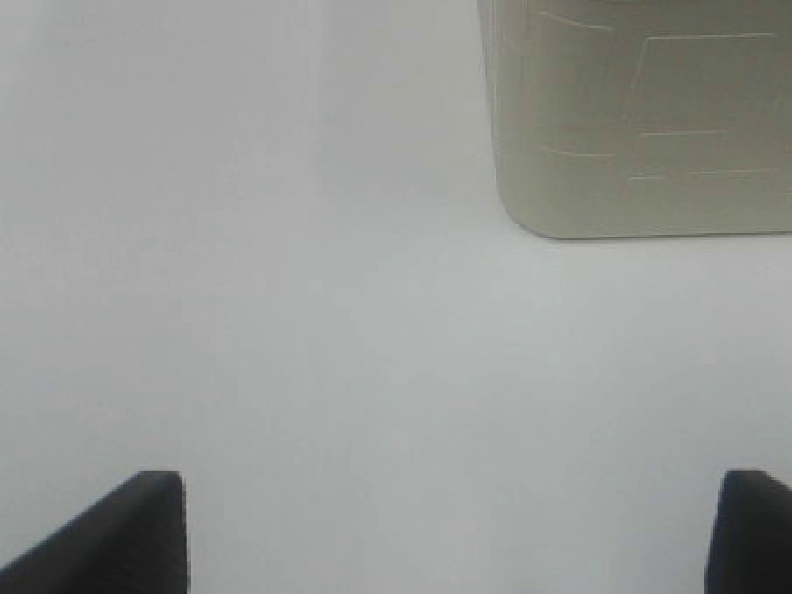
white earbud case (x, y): Not in the image
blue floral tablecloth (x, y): No blue floral tablecloth in view
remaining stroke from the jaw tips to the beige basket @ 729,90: 9.1 inches
